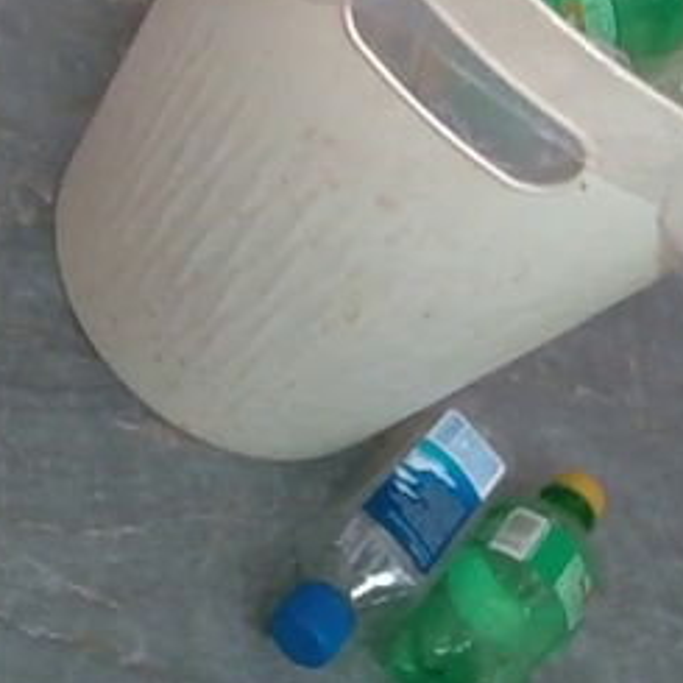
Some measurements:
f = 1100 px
Question: Using top-left origin pixel coordinates, which of the blue cap at column 313, row 623 or the yellow cap at column 581, row 483 has the maximum vertical coordinate?
Answer: the blue cap

Question: If the screen darkens row by row starting at the top, which of the yellow cap at column 581, row 483 or the blue cap at column 313, row 623 goes dark first?
Answer: the yellow cap

Question: A sideways reach starts at the blue cap at column 313, row 623 and ends at the yellow cap at column 581, row 483. Which image direction is that, right or left?
Answer: right

Question: Pushed sideways the long way to the frame's border, which border does the yellow cap at column 581, row 483 hit, right or left?
Answer: left

